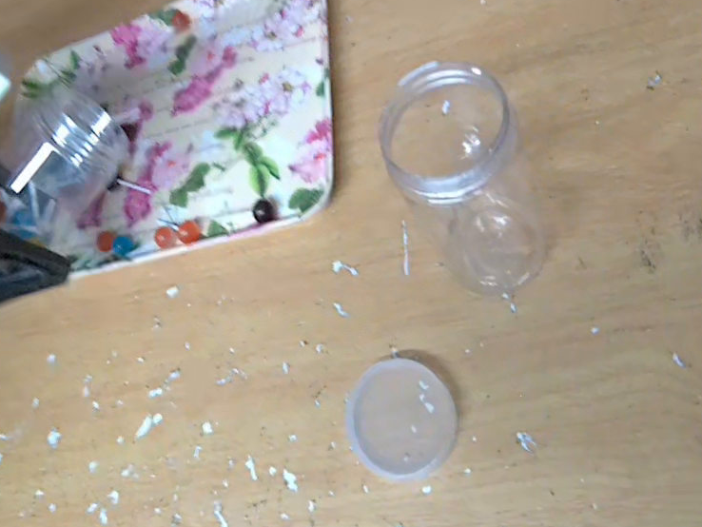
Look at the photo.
1. Check whether the width of the jar at <480, 175> is under 2 centimeters.
no
2. What depth does the camera see the jar at <480, 175> at? No need to be exact.
around 24 centimeters
